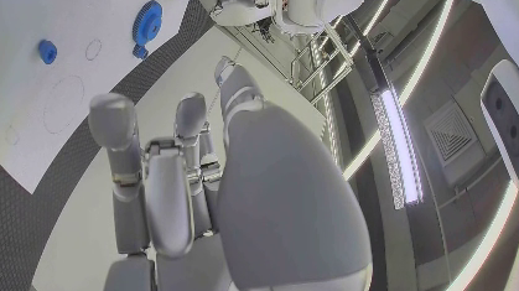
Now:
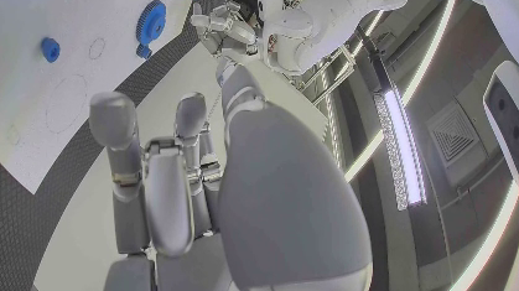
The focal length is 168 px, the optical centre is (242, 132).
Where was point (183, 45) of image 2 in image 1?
[181, 45]
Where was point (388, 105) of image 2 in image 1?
[385, 105]
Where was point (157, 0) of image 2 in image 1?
[154, 1]
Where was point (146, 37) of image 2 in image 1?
[143, 38]
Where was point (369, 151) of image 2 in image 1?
[367, 151]
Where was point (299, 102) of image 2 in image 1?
[297, 101]
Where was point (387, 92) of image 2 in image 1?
[384, 91]
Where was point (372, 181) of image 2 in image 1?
[369, 180]
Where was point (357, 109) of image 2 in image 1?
[355, 108]
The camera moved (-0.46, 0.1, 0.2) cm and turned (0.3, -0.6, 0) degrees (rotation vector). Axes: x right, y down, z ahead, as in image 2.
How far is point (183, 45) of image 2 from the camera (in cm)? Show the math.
Same point in image 1: (181, 45)
Lens distortion: too large to triangulate
Depth ≈ 49.1 cm
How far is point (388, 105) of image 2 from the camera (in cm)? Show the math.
Same point in image 1: (385, 105)
Lens distortion: too large to triangulate
Depth ≈ 51.9 cm
